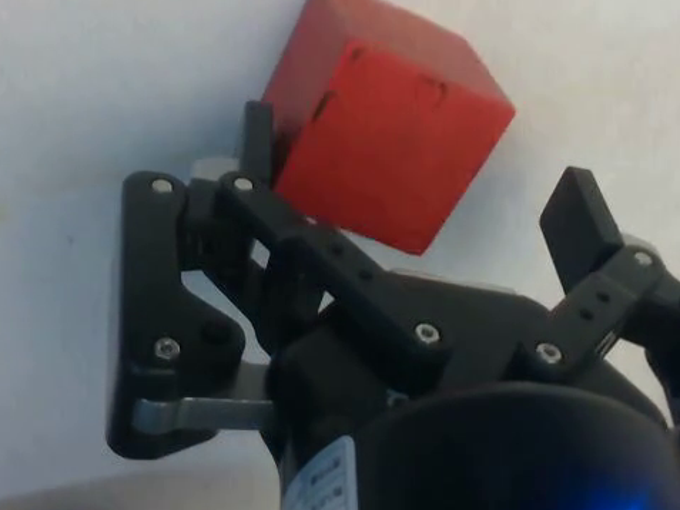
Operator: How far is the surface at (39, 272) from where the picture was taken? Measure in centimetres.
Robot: 28.6 cm.
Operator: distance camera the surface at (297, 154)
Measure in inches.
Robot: 8.7 in.
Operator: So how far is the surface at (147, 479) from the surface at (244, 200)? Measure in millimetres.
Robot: 209 mm.
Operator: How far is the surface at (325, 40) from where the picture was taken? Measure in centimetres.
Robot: 22.4 cm.
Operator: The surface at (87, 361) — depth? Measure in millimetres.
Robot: 311 mm.
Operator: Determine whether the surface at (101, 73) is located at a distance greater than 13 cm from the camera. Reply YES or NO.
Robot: YES.
